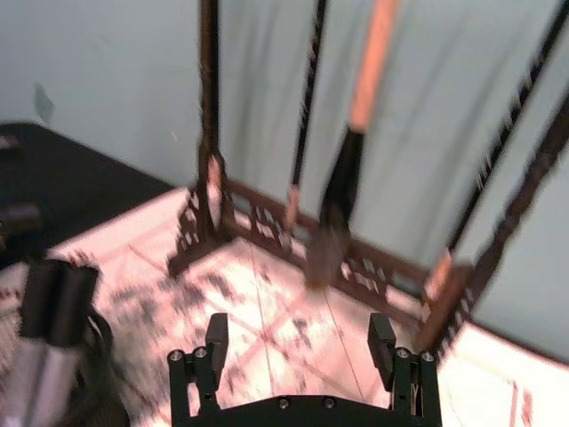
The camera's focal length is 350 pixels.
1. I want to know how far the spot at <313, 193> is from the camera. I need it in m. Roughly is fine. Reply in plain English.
The distance from the camera to the spot at <313, 193> is 0.42 m.
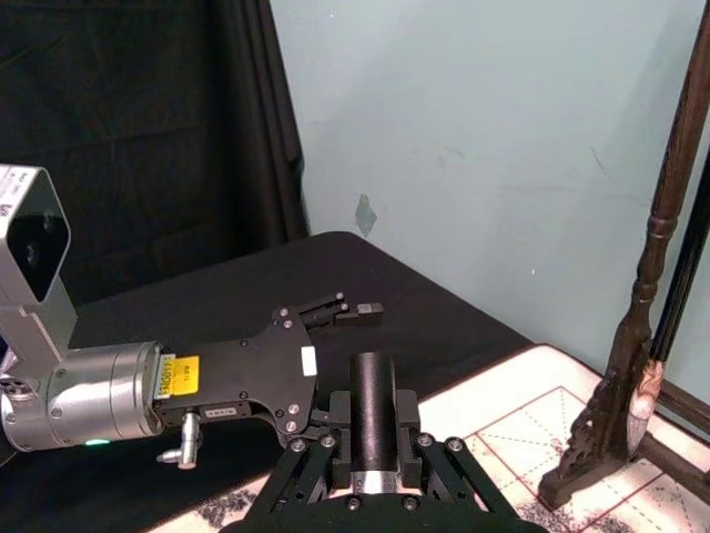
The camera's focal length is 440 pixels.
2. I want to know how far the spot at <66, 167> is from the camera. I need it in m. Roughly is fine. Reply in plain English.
The distance from the camera to the spot at <66, 167> is 0.74 m.
